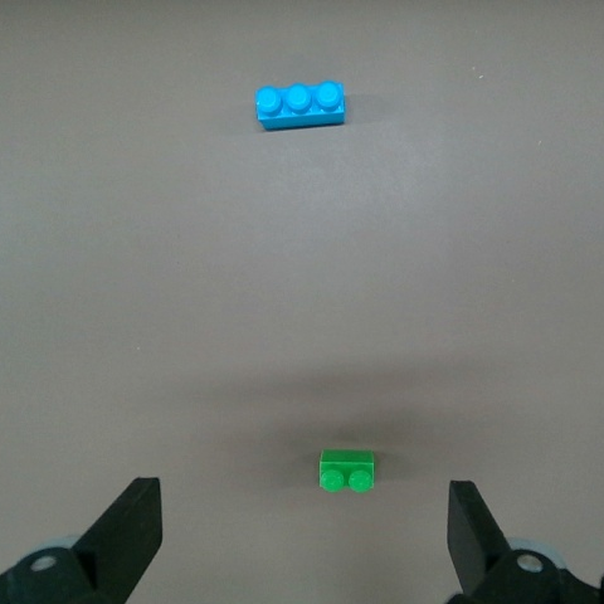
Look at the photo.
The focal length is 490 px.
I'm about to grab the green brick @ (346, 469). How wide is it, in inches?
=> Roughly 1.8 inches
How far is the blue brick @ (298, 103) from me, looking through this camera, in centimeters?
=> Roughly 50.8 centimeters
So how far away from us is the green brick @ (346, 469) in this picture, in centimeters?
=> Roughly 55.7 centimeters
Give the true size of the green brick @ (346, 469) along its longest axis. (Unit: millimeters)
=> Roughly 63 millimeters
